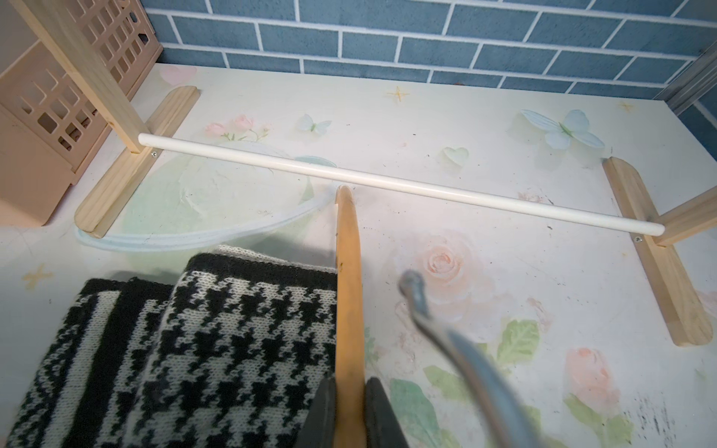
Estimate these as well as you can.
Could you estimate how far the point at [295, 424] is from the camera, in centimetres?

16.8cm.

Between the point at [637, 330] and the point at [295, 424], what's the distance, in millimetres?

324mm.

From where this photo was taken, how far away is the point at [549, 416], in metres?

0.204m.

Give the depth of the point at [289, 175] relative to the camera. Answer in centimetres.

29.6cm.

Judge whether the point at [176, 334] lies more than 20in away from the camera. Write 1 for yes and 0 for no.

0

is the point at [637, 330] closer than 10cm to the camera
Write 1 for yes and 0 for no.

0

